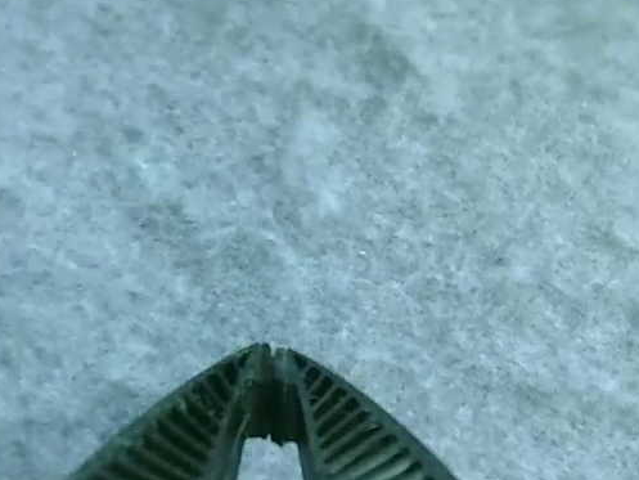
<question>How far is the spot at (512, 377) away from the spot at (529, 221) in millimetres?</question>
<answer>40 mm</answer>
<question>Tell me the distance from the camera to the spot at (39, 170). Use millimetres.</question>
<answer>138 mm</answer>
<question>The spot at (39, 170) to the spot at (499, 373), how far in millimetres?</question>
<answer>121 mm</answer>
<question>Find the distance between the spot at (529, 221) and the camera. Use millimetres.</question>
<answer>150 mm</answer>
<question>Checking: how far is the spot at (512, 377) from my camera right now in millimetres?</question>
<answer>141 mm</answer>
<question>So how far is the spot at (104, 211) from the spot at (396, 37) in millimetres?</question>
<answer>87 mm</answer>
